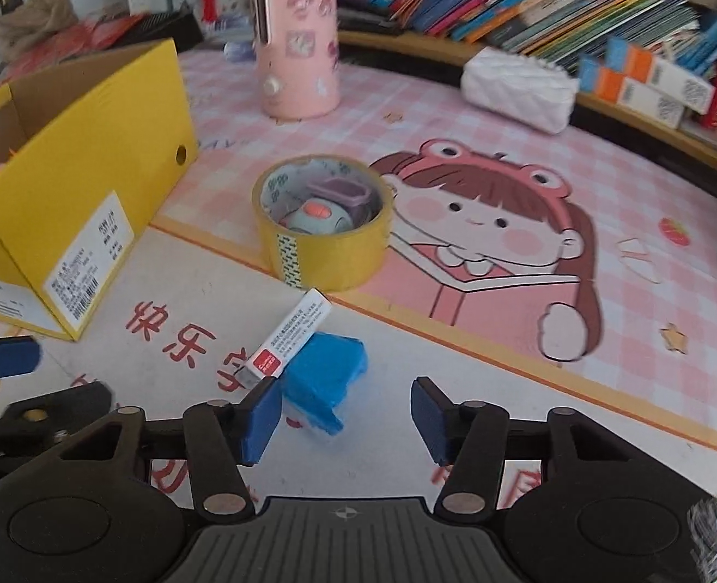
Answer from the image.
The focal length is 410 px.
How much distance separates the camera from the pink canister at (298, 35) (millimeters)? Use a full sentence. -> In this image, the depth of the pink canister at (298, 35) is roughly 317 mm.
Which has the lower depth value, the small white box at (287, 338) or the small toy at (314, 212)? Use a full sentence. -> In the comparison between the small white box at (287, 338) and the small toy at (314, 212), the closer to the camera is the small white box.
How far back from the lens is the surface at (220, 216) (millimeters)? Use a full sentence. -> The estimated depth of the surface at (220, 216) from the camera is 286 mm.
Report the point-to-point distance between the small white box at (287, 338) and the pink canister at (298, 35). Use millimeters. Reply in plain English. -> Straight-line distance, the small white box at (287, 338) to the pink canister at (298, 35): 289 mm.
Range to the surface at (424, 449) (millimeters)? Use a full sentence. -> Looking through the camera, the surface at (424, 449) is about 180 mm away.
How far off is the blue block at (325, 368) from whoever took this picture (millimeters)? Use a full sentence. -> Relative to the camera, the blue block at (325, 368) sits at a depth of 177 mm.
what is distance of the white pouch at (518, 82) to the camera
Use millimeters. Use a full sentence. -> The z-distance from the camera to the white pouch at (518, 82) is 356 mm.
